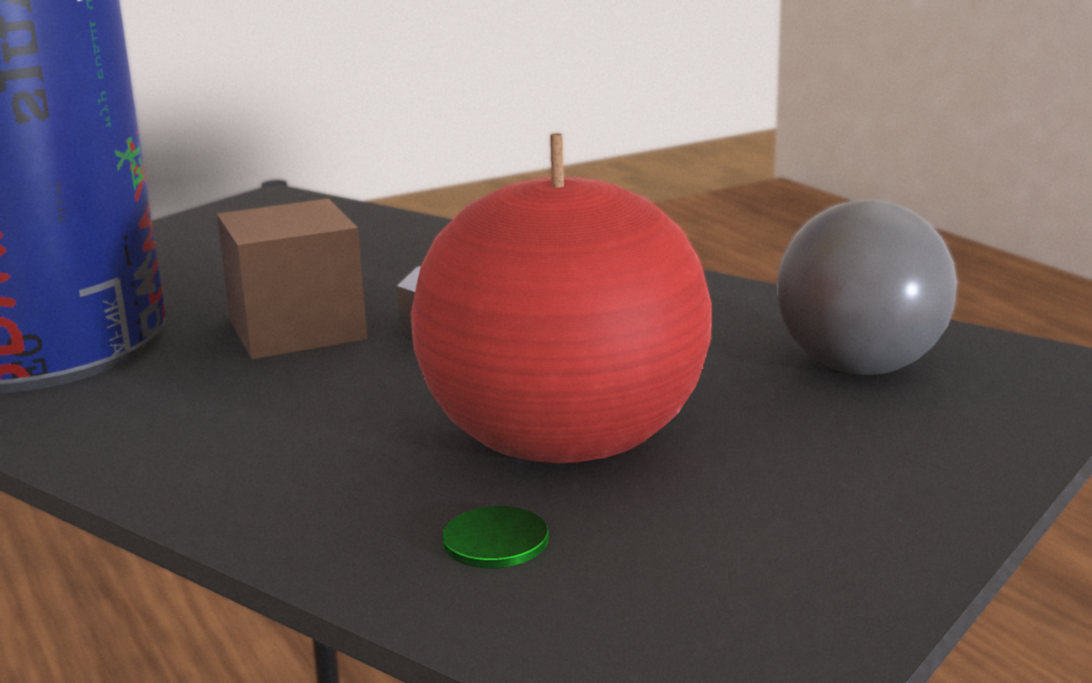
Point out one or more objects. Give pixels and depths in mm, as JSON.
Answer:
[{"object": "coin", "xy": [495, 537], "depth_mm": 244}, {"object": "cube", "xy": [293, 277], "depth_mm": 328}]

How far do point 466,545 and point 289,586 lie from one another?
0.032m

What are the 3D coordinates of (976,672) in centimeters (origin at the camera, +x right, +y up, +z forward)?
(19.7, -15.2, 61.8)

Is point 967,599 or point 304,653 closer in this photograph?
point 967,599

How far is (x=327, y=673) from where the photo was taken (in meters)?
0.559

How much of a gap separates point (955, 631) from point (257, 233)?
0.622 feet

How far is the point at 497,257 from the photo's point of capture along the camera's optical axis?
0.248m

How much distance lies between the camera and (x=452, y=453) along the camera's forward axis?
280 millimetres

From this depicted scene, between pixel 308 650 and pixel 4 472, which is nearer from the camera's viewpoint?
pixel 4 472

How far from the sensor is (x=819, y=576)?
23.2 centimetres

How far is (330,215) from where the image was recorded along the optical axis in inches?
13.41

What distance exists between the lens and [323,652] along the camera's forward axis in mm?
555

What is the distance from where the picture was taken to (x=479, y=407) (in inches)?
9.97

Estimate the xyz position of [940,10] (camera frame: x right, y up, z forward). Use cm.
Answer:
(34.5, 28.9, 117.8)

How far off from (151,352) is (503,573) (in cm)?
14.2

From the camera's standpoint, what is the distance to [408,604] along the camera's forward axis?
22.8cm

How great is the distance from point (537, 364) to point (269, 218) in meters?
0.122

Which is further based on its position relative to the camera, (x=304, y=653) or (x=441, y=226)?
(x=304, y=653)
